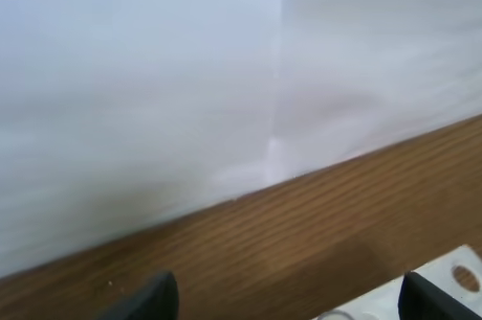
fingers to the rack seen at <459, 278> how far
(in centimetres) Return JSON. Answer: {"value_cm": 12.4}
